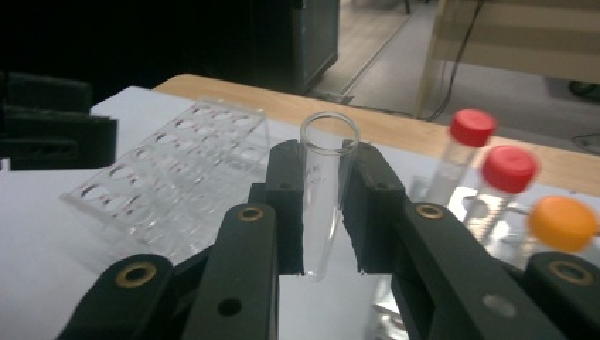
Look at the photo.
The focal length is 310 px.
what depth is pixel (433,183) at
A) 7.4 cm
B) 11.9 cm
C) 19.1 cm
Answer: C
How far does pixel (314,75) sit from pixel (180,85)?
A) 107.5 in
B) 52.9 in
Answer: B
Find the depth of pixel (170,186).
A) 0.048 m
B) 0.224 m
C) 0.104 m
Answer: B
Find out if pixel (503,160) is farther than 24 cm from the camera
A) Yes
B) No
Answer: B
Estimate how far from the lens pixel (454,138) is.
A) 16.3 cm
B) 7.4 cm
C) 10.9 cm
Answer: A
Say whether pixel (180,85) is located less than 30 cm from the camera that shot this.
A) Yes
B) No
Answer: B
